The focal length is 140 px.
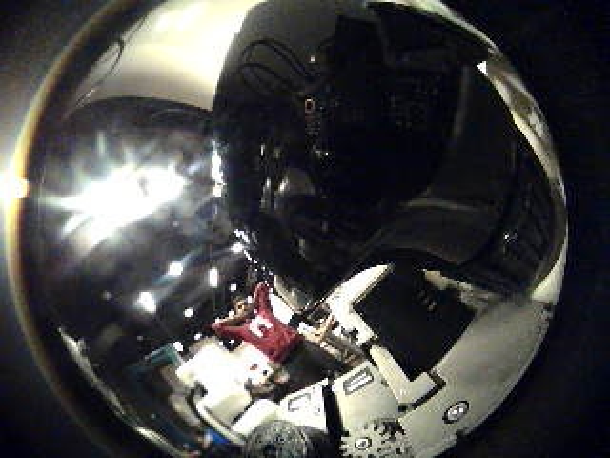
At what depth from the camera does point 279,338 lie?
997 mm

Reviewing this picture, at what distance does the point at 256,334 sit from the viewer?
1005mm

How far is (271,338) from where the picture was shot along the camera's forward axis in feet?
3.253

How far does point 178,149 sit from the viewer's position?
1.911 metres

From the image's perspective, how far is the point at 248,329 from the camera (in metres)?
1.039

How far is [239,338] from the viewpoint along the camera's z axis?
0.996 meters

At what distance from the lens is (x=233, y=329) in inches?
40.10
